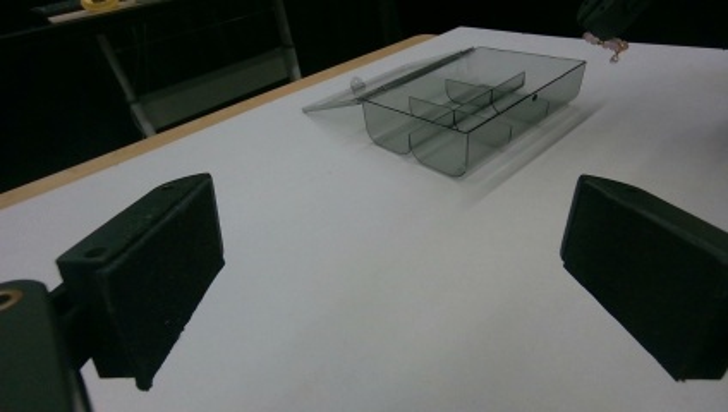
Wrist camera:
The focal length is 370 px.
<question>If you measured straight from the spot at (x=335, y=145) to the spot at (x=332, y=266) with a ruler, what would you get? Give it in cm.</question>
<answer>17.3 cm.</answer>
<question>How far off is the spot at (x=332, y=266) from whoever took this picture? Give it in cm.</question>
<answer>25.0 cm.</answer>
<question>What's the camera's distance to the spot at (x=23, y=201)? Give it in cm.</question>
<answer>38.8 cm.</answer>
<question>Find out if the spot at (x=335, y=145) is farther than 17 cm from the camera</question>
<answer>Yes.</answer>
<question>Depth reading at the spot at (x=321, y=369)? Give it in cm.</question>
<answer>19.2 cm.</answer>
